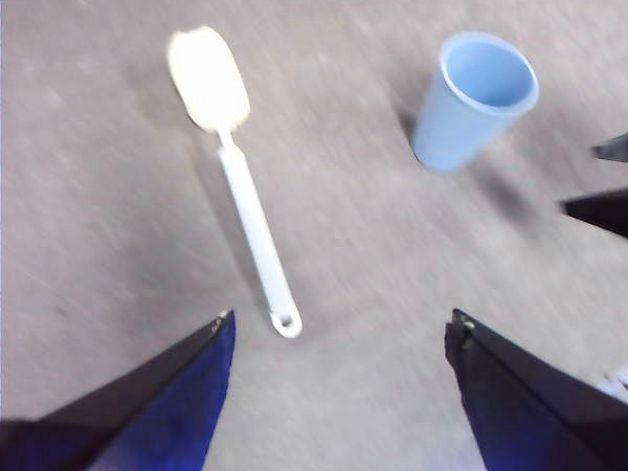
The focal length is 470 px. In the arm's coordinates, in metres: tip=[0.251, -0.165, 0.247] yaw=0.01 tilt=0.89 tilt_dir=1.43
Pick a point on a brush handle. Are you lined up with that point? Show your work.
Brush handle: at (285, 314)
Where the gripper would land if lowered straight down: (280, 434)
Gap right in the image ≈ -0.003 m
Gap up in the image ≈ 0.084 m
Image right, in the arm's axes = (cos(yaw), sin(yaw)) = (cos(0.01), sin(0.01)) = (1.000, 0.010)
Image up, in the arm's axes = (-sin(yaw), cos(yaw)) = (-0.010, 1.000)
Move = gap right × image right + gap up × image up = -0.003 × (1.000, 0.010) + 0.084 × (-0.010, 1.000) = (-0.004, 0.084) m
New position = tip + move = (0.251, -0.165) + (-0.004, 0.084) = (0.247, -0.081) m
Length of the move = √((-0.004)² + 0.084²) = 0.084 m
Lined up (within 0.02 m)? 0.084 ≥ 0.02, so no
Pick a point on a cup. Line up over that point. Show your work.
Cup: at (485, 86)
Where the gripper would land if lowered straight down: (280, 434)
Gap right in the image ≈ 0.163 m
Gap up in the image ≈ 0.289 m
Image right, in the arm's axes = (cos(yaw), sin(yaw)) = (cos(0.01), sin(0.01)) = (1.000, 0.010)
Image up, in the arm's axes = (-sin(yaw), cos(yaw)) = (-0.010, 1.000)
Move = gap right × image right + gap up × image up = 0.163 × (1.000, 0.010) + 0.289 × (-0.010, 1.000) = (0.160, 0.291) m
New position = tip + move = (0.251, -0.165) + (0.160, 0.291) = (0.411, 0.126) m
Length of the move = √(0.160² + 0.291²) = 0.332 m
Already lined up (within 0.02 m)? 0.332 ≥ 0.02, so no
